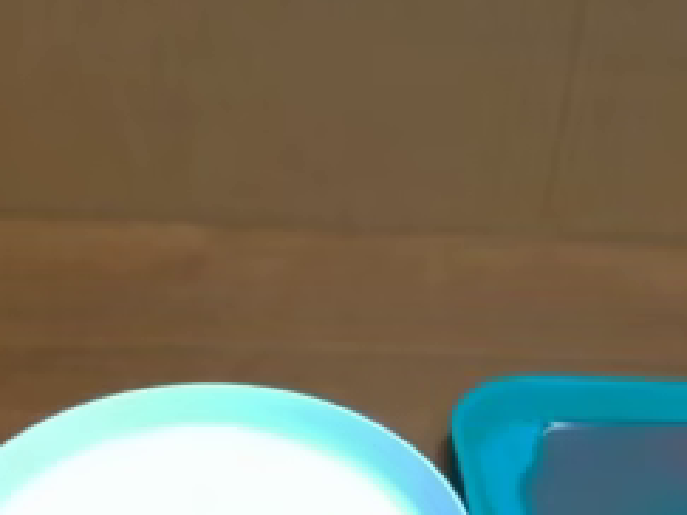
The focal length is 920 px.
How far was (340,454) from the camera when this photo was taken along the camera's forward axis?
0.36 meters

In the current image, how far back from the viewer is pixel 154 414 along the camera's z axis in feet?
1.21

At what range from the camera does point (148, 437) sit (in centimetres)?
36.4

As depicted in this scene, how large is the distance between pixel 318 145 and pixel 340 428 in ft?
0.94

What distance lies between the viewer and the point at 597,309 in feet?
1.76

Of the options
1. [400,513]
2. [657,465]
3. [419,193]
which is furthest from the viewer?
[419,193]

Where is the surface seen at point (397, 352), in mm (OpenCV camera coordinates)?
(27, 50, 479)

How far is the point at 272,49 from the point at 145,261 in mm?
154

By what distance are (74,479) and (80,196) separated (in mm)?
311

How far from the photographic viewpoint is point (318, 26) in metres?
0.58

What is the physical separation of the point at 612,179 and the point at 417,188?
12.9 centimetres

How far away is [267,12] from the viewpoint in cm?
57.7

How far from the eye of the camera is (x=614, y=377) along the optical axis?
17.22 inches

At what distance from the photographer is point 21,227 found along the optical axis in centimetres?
59.6

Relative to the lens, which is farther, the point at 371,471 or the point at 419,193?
the point at 419,193

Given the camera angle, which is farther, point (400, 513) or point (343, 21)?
point (343, 21)

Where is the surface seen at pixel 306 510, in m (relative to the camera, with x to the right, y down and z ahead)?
(-0.014, 0.097, 0.346)

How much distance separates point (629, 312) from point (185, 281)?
0.843ft

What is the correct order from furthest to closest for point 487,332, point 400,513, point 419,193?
point 419,193
point 487,332
point 400,513

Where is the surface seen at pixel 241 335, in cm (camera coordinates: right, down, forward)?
(-5.4, 4.2, 48.5)

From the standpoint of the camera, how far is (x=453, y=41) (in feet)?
1.93

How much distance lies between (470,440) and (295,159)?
27.6 centimetres

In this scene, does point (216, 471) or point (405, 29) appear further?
point (405, 29)
